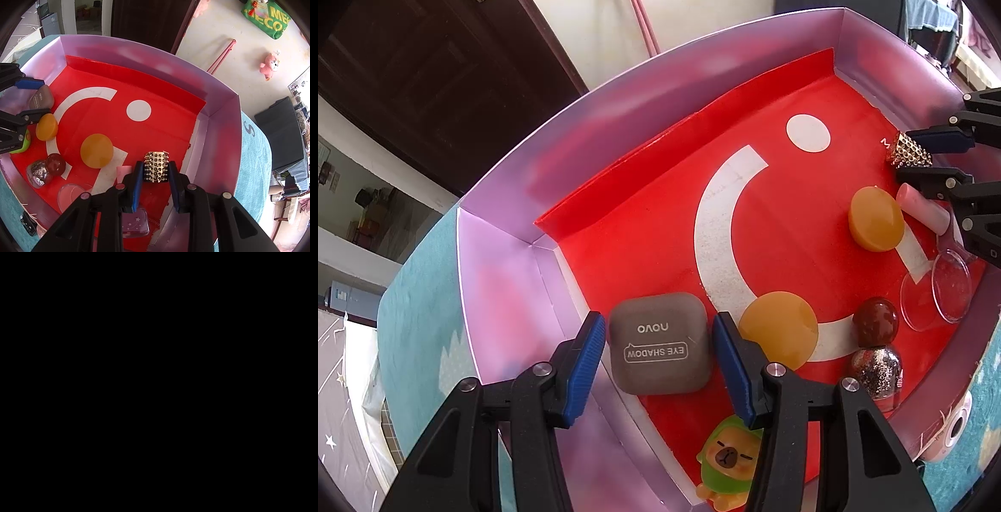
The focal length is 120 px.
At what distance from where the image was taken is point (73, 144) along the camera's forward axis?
119 mm

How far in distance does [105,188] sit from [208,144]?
0.442 ft

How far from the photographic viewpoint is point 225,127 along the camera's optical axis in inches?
4.74

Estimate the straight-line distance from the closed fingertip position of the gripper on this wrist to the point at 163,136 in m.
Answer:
0.038

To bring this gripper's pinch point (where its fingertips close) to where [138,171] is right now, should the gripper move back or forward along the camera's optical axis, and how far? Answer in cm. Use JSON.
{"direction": "back", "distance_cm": 3.4}

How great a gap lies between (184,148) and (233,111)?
7.4 centimetres

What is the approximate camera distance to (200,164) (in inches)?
5.48

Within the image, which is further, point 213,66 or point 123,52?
point 213,66

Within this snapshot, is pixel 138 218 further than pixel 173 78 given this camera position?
No

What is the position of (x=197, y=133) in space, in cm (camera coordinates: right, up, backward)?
(5.8, 0.1, -15.6)

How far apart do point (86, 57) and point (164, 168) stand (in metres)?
0.199

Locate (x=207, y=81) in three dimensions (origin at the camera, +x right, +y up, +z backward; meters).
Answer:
(0.061, 0.063, -0.120)

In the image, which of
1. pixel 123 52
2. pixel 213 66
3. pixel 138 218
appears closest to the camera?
pixel 138 218

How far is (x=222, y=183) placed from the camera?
87 millimetres

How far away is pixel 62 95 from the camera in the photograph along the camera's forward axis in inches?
5.35

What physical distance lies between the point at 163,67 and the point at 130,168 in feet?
0.391

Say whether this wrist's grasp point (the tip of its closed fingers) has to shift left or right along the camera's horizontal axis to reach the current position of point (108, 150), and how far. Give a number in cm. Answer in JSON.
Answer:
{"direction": "left", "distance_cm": 4.8}

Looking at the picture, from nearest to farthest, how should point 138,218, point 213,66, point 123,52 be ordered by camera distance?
point 138,218 → point 123,52 → point 213,66

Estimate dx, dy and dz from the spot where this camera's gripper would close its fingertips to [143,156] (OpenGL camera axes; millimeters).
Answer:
(-14, 12, -3)

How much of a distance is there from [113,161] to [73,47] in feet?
0.660

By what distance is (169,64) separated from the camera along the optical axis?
0.121 metres

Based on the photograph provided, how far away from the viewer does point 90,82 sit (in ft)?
0.494

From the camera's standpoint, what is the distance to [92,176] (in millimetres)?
113

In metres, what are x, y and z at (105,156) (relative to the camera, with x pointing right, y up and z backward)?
(-0.050, -0.022, -0.110)

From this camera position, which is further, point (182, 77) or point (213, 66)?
point (213, 66)

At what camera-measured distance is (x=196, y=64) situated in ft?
3.093

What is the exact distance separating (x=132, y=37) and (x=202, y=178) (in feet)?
3.685
